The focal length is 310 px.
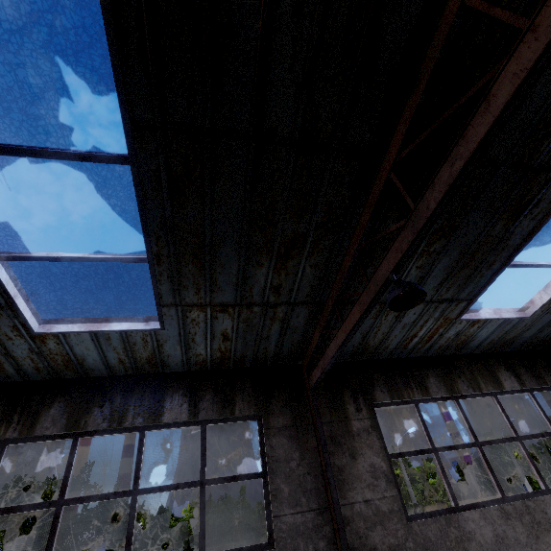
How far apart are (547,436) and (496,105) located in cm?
820

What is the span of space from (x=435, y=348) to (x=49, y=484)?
1104 inches

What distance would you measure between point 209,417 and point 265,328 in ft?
6.79

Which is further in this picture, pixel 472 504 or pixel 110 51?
pixel 472 504

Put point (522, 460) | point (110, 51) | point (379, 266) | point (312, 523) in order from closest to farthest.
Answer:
point (110, 51) → point (379, 266) → point (312, 523) → point (522, 460)

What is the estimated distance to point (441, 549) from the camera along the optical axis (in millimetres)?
5172

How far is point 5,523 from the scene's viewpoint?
16981 millimetres

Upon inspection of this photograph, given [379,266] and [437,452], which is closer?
[379,266]

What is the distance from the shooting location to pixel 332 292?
17.4 feet

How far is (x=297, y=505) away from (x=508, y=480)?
40.2 meters

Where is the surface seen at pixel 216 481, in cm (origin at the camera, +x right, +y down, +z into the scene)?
(-104, 364, 536)

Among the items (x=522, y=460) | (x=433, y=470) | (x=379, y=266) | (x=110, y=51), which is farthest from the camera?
(x=433, y=470)

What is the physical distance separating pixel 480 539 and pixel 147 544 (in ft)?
81.8

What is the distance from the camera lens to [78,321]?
203 inches

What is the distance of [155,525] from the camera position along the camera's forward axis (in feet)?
68.2

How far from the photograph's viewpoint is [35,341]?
513cm

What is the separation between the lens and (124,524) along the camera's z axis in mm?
19514

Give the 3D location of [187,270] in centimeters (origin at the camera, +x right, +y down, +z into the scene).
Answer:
(-129, -7, 455)

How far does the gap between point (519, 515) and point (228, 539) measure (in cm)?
1994

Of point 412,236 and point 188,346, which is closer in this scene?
point 412,236

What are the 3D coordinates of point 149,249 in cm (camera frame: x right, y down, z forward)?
(-168, -35, 414)

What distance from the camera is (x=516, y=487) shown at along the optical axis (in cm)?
3249

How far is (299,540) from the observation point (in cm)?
496
